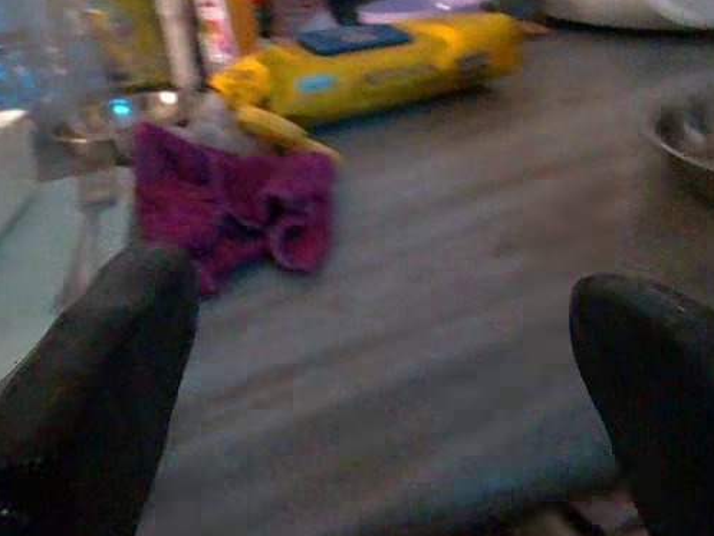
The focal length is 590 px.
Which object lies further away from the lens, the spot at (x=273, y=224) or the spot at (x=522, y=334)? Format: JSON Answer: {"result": "spot at (x=273, y=224)"}
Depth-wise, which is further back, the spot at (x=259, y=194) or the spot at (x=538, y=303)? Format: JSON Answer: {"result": "spot at (x=259, y=194)"}
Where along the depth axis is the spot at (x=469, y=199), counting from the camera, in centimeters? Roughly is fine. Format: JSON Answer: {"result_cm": 31}
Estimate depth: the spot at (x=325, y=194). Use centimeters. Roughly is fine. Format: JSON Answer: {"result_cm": 29}
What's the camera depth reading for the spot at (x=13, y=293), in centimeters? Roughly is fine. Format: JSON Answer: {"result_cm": 24}
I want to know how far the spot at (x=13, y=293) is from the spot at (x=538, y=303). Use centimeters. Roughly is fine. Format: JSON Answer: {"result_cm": 21}
